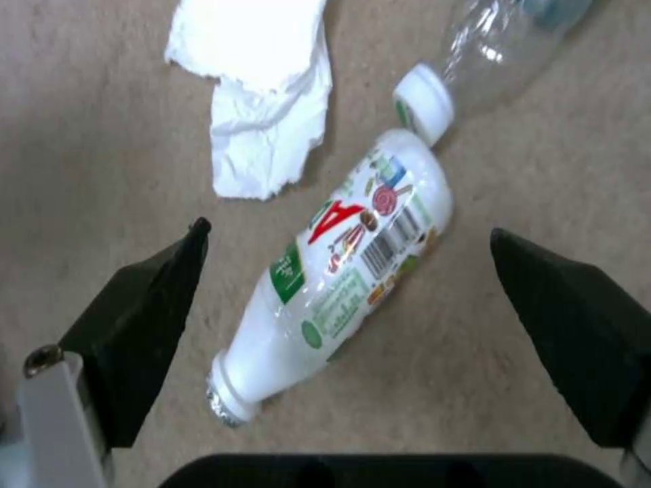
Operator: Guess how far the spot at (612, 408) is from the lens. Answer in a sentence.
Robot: I'd estimate 7.3cm.
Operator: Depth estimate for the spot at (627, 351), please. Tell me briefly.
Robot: Looks like 7.0cm.
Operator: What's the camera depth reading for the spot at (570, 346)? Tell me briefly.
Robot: 8.4cm from the camera.
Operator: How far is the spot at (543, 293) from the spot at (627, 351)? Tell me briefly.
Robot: Approximately 2.6cm.
